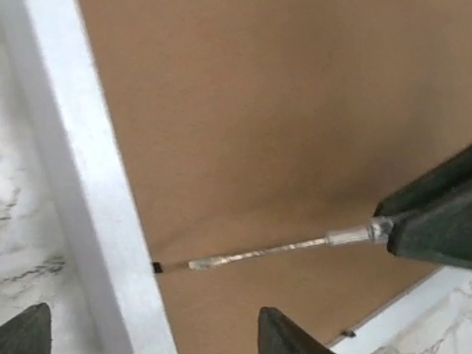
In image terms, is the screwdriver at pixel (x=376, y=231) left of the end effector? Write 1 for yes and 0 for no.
0
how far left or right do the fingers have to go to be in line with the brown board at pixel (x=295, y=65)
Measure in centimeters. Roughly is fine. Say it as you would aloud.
Right six centimetres
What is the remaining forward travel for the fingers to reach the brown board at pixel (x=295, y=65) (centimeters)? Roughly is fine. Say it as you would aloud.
Fourteen centimetres
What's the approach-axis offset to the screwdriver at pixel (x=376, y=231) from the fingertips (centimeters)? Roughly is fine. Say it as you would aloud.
Five centimetres
